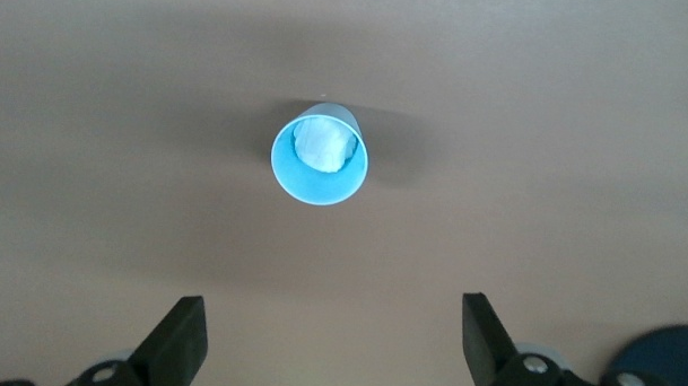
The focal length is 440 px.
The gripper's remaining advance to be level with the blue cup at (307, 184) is 0.22 metres.
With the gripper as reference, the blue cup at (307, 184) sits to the left.
